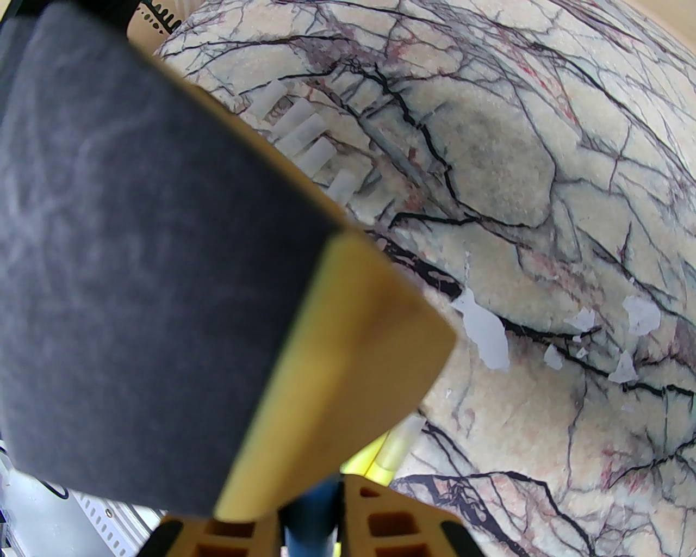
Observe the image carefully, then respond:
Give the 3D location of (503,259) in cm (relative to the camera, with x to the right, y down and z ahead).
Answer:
(11.2, -1.3, 19.4)

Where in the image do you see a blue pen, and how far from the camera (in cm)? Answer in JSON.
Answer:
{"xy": [307, 511], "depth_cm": 7.7}

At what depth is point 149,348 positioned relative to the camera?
0.093 feet

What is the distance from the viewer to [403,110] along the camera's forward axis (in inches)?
9.29

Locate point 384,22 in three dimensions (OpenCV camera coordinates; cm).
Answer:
(6.4, -23.5, 26.1)

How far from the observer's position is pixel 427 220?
0.21 m

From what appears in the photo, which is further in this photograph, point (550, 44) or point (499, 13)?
point (499, 13)

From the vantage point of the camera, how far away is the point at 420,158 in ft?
0.74

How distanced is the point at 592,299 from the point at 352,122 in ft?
0.67

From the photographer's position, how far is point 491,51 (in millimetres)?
220

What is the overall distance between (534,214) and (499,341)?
0.08 meters

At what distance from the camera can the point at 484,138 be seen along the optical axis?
0.693 ft

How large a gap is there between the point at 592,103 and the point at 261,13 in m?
0.35

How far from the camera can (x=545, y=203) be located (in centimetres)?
18.9

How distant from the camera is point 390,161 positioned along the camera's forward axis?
0.23m

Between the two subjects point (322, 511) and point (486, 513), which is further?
point (486, 513)

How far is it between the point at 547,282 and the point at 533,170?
7.4 cm

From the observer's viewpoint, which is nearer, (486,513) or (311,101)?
(486,513)
